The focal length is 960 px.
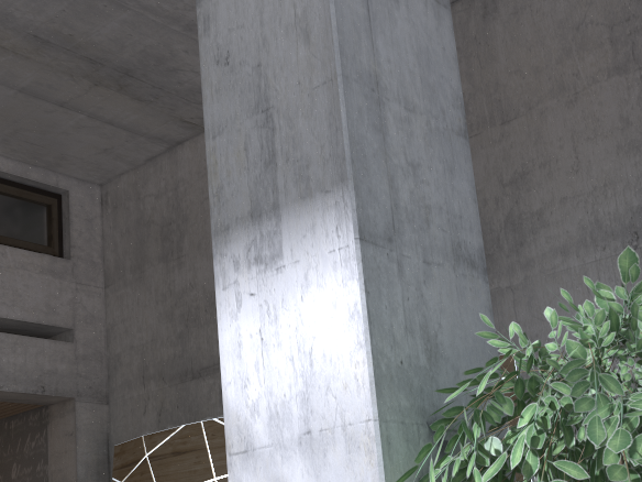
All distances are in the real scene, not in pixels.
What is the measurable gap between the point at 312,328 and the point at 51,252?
6.32m

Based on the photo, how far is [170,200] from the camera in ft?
25.3

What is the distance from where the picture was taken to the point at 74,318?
7724mm

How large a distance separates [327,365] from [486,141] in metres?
4.20

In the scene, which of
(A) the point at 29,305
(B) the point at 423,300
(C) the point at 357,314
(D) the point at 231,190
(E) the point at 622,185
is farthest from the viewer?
(A) the point at 29,305

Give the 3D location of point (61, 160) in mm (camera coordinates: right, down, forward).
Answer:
(-2073, -634, 7839)

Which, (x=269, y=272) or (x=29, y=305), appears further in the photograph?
(x=29, y=305)

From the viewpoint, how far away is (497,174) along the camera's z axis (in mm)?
5768

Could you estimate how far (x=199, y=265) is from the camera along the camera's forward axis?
7335 millimetres

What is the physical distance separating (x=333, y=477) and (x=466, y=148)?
3.04 feet

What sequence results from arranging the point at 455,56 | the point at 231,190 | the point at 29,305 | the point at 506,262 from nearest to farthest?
the point at 231,190 < the point at 455,56 < the point at 506,262 < the point at 29,305

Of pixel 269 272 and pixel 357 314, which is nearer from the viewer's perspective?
pixel 357 314

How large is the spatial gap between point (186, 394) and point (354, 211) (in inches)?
216

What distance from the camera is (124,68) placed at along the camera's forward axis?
21.8 ft

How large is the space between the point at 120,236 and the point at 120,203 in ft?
0.94

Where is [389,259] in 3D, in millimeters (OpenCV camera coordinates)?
(139, 38, 1956)

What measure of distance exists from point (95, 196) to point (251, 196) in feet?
21.1

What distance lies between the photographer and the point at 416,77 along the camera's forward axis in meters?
2.25

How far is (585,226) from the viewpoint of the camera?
17.5 feet

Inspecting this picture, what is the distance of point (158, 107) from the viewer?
717cm

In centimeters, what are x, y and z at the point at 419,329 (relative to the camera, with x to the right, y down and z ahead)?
(20, 18, 197)

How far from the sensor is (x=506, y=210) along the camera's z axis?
5.67 m

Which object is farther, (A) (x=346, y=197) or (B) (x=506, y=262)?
(B) (x=506, y=262)
